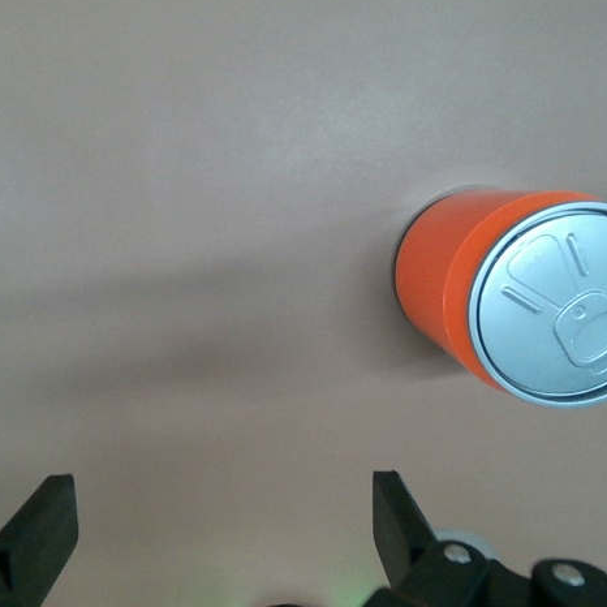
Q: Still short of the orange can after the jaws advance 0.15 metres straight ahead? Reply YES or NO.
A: YES
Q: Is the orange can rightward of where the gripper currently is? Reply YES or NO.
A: YES
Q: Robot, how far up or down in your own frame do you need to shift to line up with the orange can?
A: up by 0.050 metres
